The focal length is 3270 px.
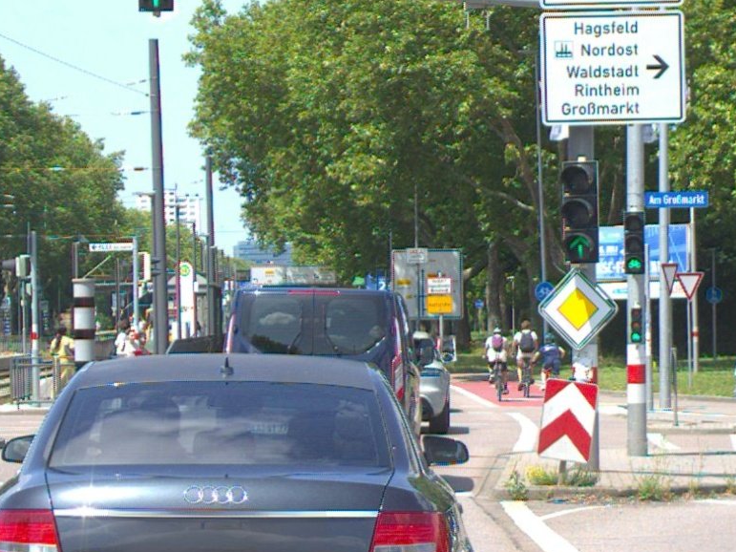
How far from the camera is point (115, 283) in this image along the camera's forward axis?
62096mm

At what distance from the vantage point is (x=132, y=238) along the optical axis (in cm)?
6933

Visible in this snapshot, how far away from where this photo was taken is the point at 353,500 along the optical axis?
35.3ft

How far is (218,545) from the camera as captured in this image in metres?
10.7
